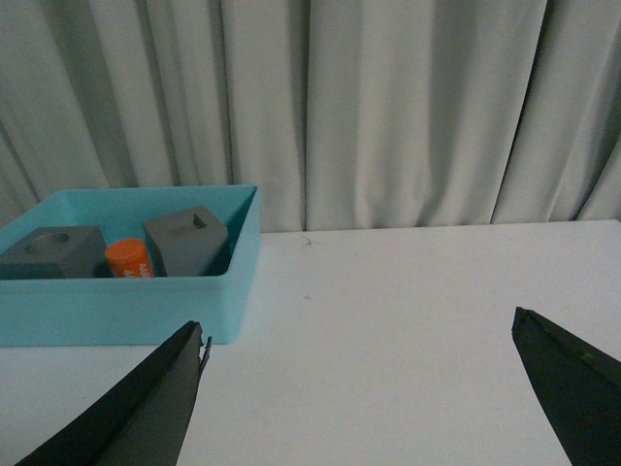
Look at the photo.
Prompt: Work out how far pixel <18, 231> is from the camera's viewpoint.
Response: The camera sees pixel <18, 231> at a depth of 19.6 in.

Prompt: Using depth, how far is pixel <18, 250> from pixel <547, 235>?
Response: Going straight from pixel <18, 250> to pixel <547, 235> covers 30.3 in.

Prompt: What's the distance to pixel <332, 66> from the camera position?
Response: Pixel <332, 66> is at a depth of 19.9 in.

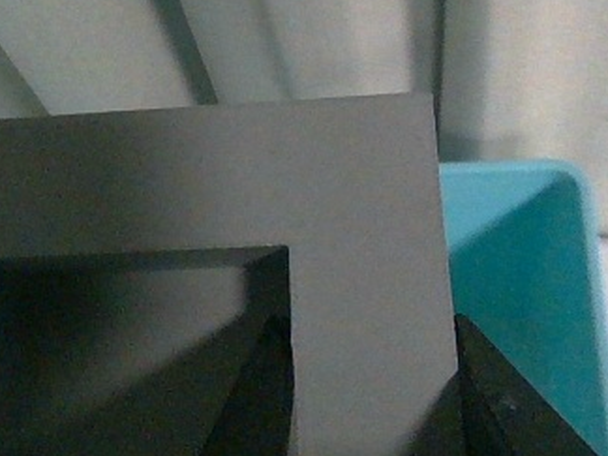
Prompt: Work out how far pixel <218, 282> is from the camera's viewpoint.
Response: The camera sees pixel <218, 282> at a depth of 4.3 in.

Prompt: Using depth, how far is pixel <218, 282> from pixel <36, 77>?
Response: Going straight from pixel <218, 282> to pixel <36, 77> covers 6.7 in.

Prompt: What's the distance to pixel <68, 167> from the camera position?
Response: Pixel <68, 167> is at a depth of 3.8 in.

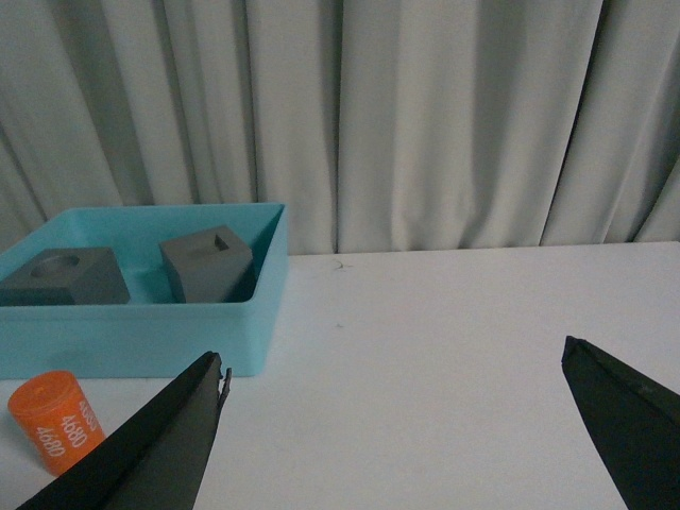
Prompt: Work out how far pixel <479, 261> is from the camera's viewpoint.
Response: The camera sees pixel <479, 261> at a depth of 24.9 in.

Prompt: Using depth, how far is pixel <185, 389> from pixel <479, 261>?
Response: Going straight from pixel <185, 389> to pixel <479, 261> covers 23.6 in.

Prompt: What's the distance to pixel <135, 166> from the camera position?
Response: Pixel <135, 166> is at a depth of 23.0 in.

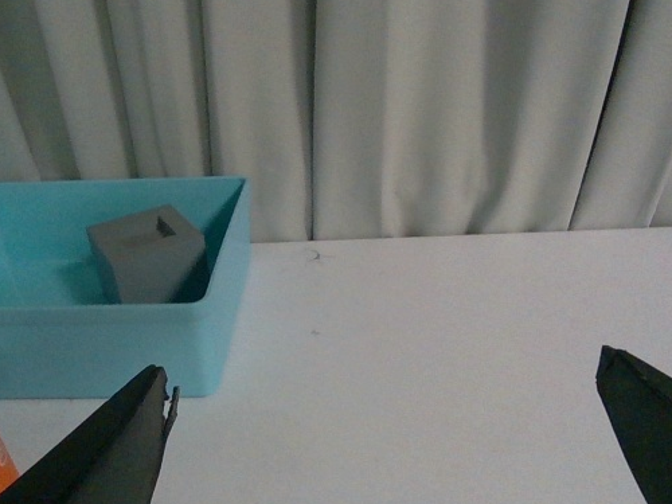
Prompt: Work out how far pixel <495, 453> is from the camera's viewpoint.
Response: The camera sees pixel <495, 453> at a depth of 15.7 in.

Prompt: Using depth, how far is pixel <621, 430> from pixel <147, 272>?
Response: Going straight from pixel <621, 430> to pixel <147, 272> covers 17.3 in.

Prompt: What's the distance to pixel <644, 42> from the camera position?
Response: Pixel <644, 42> is at a depth of 21.0 in.

